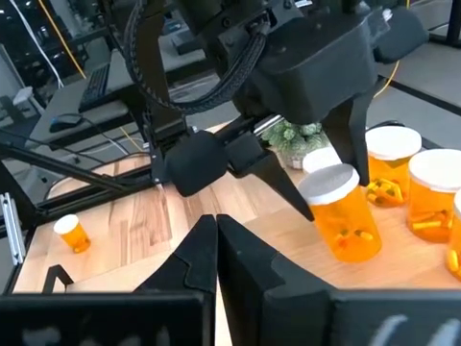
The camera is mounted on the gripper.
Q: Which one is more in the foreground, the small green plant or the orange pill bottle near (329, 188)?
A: orange pill bottle
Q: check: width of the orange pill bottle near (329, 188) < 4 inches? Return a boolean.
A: true
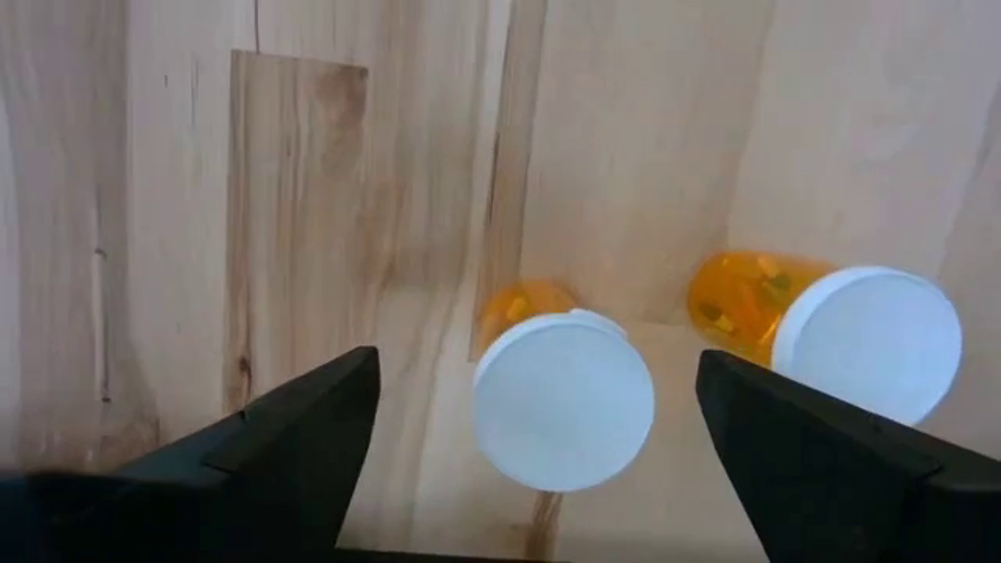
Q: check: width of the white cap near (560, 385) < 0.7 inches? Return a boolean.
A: false
